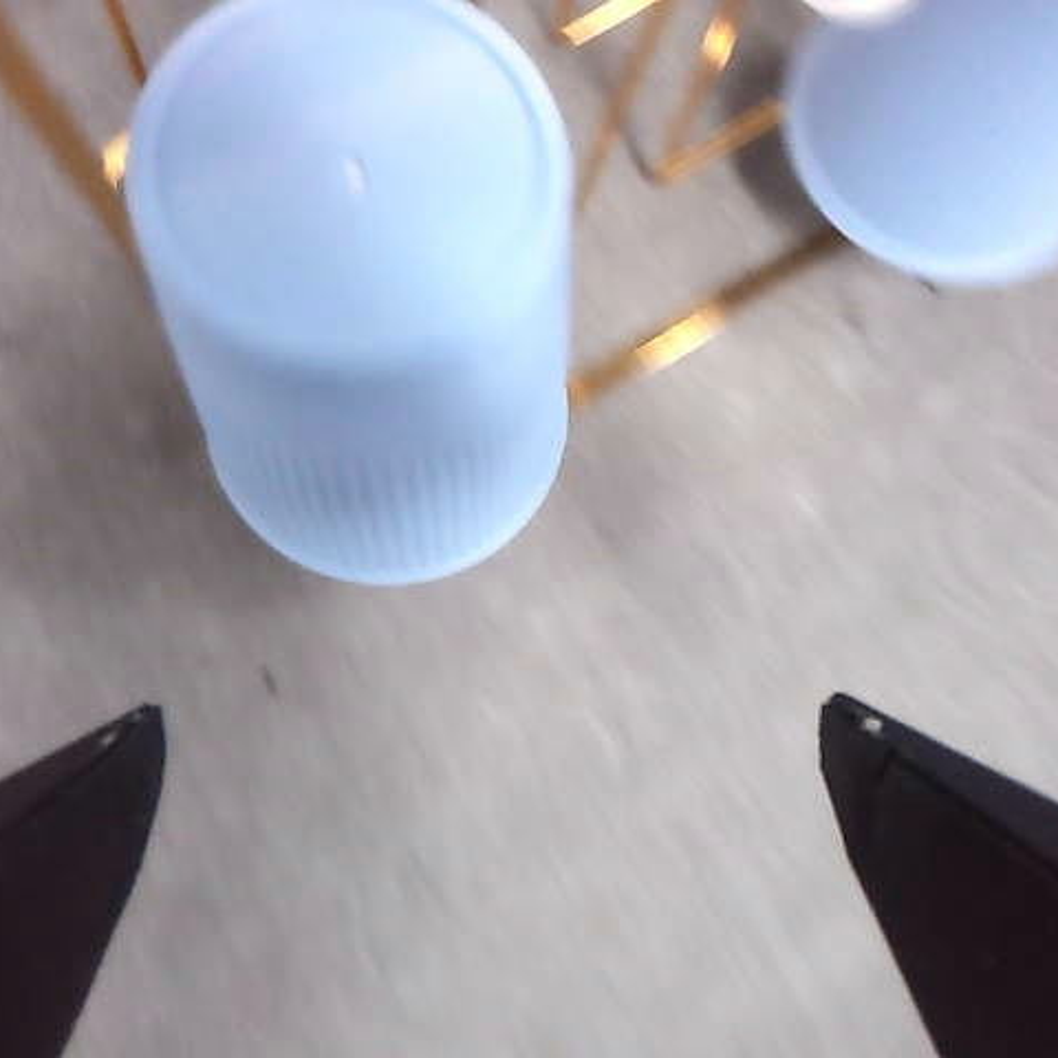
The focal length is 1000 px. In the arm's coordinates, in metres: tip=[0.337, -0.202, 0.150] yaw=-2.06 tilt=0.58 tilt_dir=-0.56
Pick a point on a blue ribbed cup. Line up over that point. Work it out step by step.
Blue ribbed cup: at (349, 177)
Spot straight below the gripper: (473, 741)
Offset right in the image ~ -0.020 m
Offset up in the image ~ 0.071 m
Image right, in the arm's axes = (cos(yaw), sin(yaw)) = (cos(-2.06), sin(-2.06)) = (-0.470, -0.883)
Image up, in the arm's axes = (-sin(yaw), cos(yaw)) = (0.883, -0.470)
Move = offset right * image right + offset up * image up = -0.020 * (-0.470, -0.883) + 0.071 * (0.883, -0.470) = (0.072, -0.016) m
Goal = tip + move = (0.337, -0.202) + (0.072, -0.016) = (0.409, -0.218) m
Distance to move = sqrt(0.072**2 + (-0.016)**2) = 0.074 m
Lined up already (within 0.02 m)? 0.074 >= 0.02, so no
